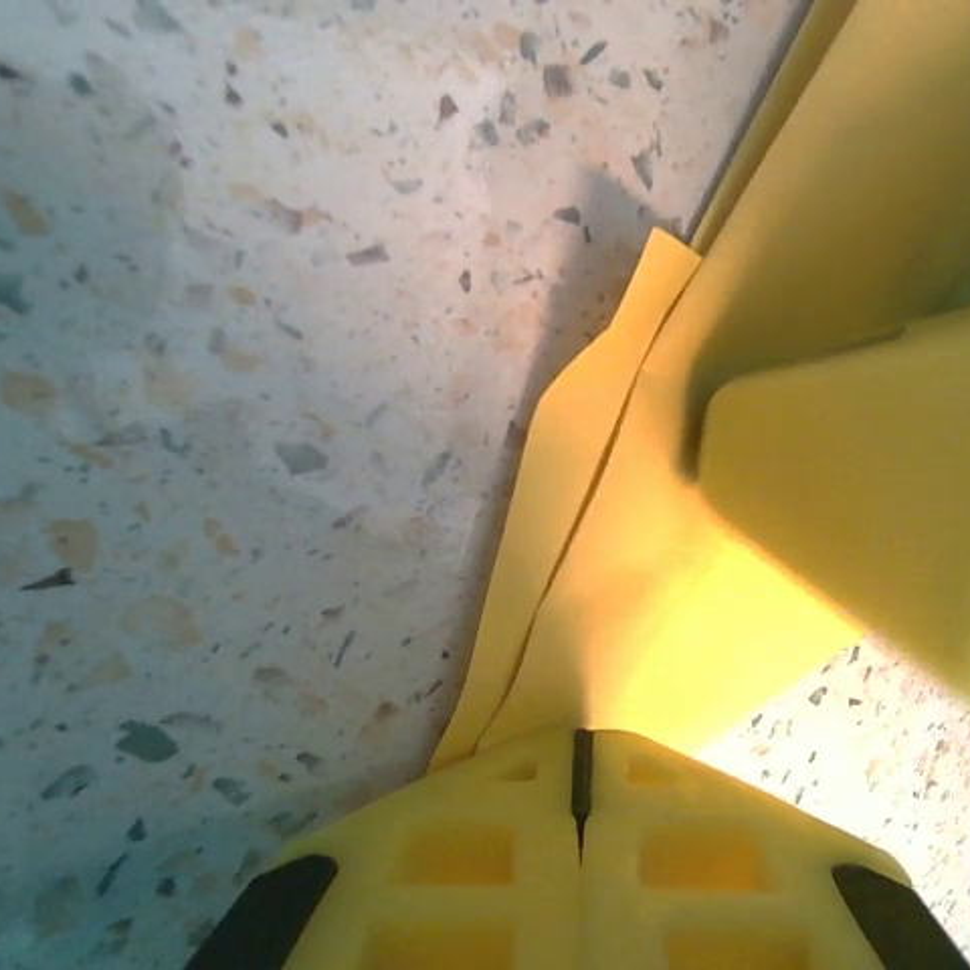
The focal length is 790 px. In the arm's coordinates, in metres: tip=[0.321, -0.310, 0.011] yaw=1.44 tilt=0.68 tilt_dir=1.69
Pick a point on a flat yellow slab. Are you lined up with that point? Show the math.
Flat yellow slab: pixel (795, 263)
Spot straight below the gripper: (569, 761)
Error right in the image ≈ 0.031 m
Error up in the image ≈ 0.058 m
Image right, in the arm's axes = (cos(yaw), sin(yaw)) = (cos(1.44), sin(1.44)) = (0.130, 0.991)
Image up, in the arm's axes = (-sin(yaw), cos(yaw)) = (-0.991, 0.130)
Move = error right × image right + error up × image up = 0.031 × (0.130, 0.991) + 0.058 × (-0.991, 0.130) = (-0.053, 0.038) m
New position = tip + move = (0.321, -0.310) + (-0.053, 0.038) = (0.268, -0.272) m
Length of the move = √((-0.053)² + 0.038²) = 0.065 m
Lined up (within 0.02 m)? 0.065 ≥ 0.02, so no
